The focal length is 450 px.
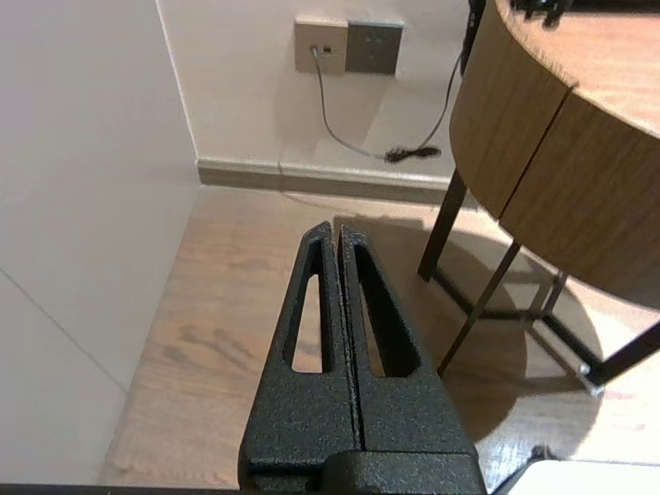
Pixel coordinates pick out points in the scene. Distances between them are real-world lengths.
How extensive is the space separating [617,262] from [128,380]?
2.334 feet

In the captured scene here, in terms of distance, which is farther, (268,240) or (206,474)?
(268,240)

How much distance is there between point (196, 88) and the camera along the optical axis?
0.833m

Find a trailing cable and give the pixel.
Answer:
(339, 141)

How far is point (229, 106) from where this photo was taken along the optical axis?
33.94 inches

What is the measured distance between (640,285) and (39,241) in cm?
60.0

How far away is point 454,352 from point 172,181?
0.606 metres

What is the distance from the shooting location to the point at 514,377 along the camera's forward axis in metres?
0.795

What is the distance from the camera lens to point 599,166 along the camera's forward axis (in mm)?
339

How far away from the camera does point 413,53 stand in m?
0.751

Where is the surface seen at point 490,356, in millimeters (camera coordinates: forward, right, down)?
(817, 286, 196)

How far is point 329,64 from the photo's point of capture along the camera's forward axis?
77.0cm

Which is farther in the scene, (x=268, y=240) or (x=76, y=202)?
(x=268, y=240)

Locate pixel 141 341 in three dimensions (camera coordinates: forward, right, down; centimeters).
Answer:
(76.7, -33.7, 16.8)

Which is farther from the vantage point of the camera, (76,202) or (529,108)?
(76,202)

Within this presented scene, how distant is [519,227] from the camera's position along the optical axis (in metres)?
0.427

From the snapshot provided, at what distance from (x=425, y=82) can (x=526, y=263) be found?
16.83 inches

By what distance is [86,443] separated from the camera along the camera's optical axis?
61.7cm
